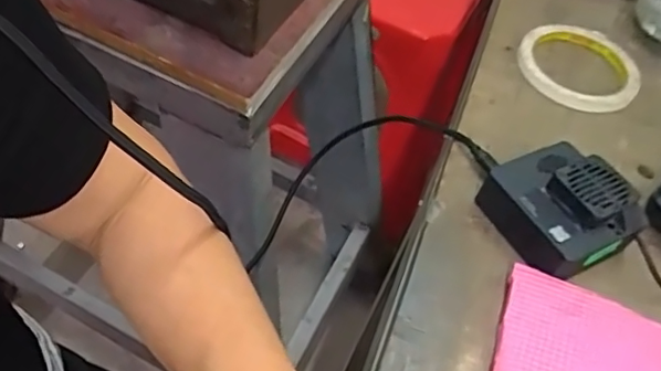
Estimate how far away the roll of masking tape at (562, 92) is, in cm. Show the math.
Edges: (519, 43), (639, 91)
True size ~ 10.9 cm
Size in the image = sqrt((639 - 519)**2 + (91 - 43)**2) = 129 px
Focal length ~ 630 px
Distance from the camera = focal length * true size / size in the image = 630 * 10.9 / 129 = 53.2 cm
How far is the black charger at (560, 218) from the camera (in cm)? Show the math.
Edges: (517, 157), (605, 260)
True size ~ 8.8 cm
Size in the image = sqrt((605 - 517)**2 + (260 - 157)**2) = 135 px
Distance from the camera = focal length * true size / size in the image = 630 * 8.8 / 135 = 41.1 cm
